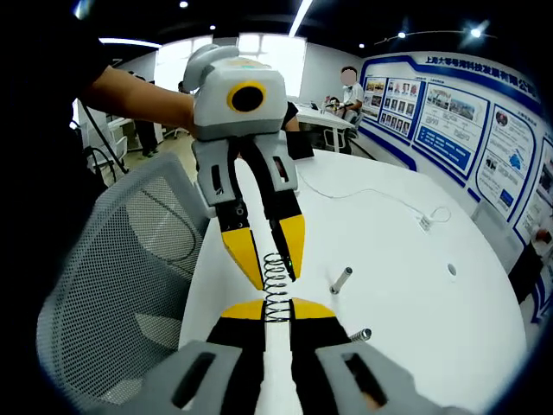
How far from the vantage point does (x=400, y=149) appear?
245.3 cm

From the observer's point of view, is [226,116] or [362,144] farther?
[362,144]

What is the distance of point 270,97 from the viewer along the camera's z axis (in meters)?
0.114

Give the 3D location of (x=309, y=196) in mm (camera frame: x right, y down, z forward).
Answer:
(79, -46, 471)

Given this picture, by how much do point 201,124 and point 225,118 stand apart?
19 millimetres

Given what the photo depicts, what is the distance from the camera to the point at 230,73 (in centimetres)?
8.9

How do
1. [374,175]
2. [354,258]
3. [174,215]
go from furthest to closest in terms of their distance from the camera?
[374,175]
[354,258]
[174,215]

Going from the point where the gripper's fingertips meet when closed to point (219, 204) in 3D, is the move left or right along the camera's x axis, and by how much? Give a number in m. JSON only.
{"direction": "left", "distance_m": 0.049}

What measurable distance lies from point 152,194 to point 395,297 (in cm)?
45.3

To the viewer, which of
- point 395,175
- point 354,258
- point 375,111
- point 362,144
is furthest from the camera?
point 362,144

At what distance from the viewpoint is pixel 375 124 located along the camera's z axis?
3108mm

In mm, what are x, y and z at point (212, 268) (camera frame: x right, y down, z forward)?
(-107, 87, 271)

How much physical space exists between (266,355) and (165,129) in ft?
15.633

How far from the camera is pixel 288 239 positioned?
134mm

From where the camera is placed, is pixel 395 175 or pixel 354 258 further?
pixel 395 175

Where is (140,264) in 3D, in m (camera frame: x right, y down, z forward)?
(-0.210, 0.075, 0.210)

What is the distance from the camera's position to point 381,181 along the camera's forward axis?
2.091 ft

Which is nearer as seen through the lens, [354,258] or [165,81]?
[354,258]

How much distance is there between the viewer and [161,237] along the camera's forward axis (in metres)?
0.260

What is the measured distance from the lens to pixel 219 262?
283mm

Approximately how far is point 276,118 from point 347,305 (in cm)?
26.8

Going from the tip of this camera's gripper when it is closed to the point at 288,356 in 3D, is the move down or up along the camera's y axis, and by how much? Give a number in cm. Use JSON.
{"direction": "down", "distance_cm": 11.7}

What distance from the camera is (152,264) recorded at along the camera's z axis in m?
0.233

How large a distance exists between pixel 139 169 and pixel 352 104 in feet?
8.871

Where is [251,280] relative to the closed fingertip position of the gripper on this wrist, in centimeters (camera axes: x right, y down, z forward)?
(-2.5, -1.3, 0.3)

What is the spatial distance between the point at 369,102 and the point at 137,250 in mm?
4508

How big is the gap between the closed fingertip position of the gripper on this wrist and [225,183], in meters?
0.097
